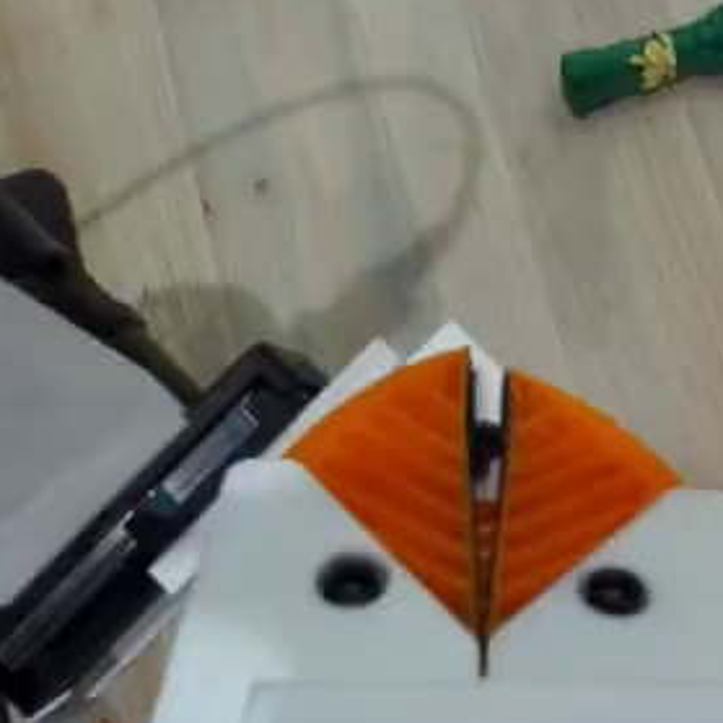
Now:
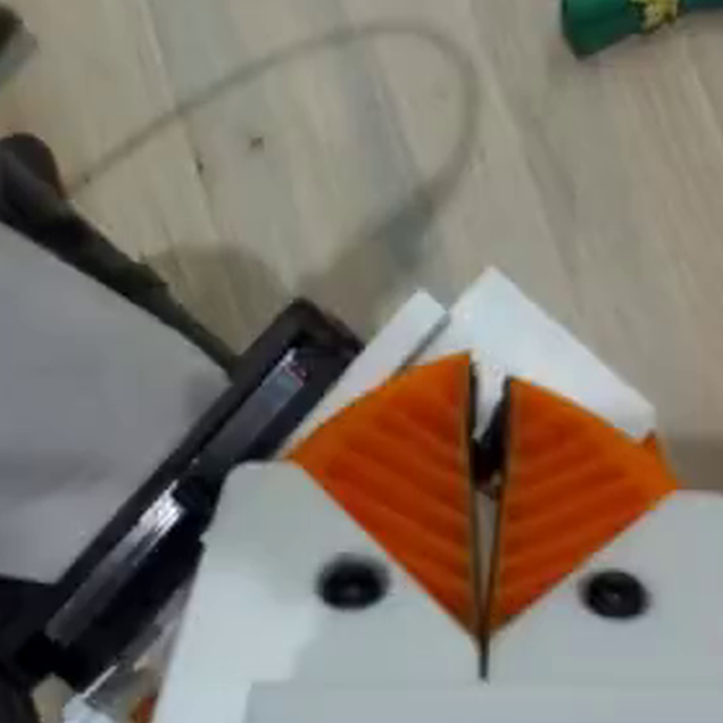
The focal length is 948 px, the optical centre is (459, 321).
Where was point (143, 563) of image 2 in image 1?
[97, 591]
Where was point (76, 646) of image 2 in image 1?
[26, 669]
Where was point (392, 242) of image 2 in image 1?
[389, 287]
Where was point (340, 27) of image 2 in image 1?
[347, 79]
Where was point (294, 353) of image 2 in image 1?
[251, 395]
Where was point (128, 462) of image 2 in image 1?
[84, 492]
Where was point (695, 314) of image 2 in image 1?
[683, 372]
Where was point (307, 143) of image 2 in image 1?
[310, 189]
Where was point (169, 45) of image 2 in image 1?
[184, 90]
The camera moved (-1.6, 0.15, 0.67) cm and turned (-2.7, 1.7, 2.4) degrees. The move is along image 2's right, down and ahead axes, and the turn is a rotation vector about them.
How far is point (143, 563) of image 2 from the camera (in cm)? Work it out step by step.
Same point in image 1: (97, 591)
Lens distortion: small
Without the rotation = (97, 591) rotated by (2.7, -1.7, -2.4) degrees = (80, 562)
Shift in x = 80 - 143 = -63 px
Pixels from centre = 80 - 459 = -379 px
Depth = (focal length * move right - pixels from centre * move ahead) / shift = (948 * (-1.6) - (-379) * 0.67) / (-63) = (-1516.8 - (-253.93)) / (-63) = -1262.87 / (-63) = 20.0 cm
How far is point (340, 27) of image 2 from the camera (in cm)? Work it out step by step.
Same point in image 1: (347, 79)
Lens distortion: small
Without the rotation = (347, 79) rotated by (2.7, -1.7, -2.4) degrees = (306, 35)
Shift in x = 306 - 340 = -34 px
Pixels from centre = 306 - 459 = -153 px
Depth = (focal length * move right - pixels from centre * move ahead) / shift = (948 * (-1.6) - (-153) * 0.67) / (-34) = (-1516.8 - (-102.51)) / (-34) = -1414.29 / (-34) = 41.6 cm
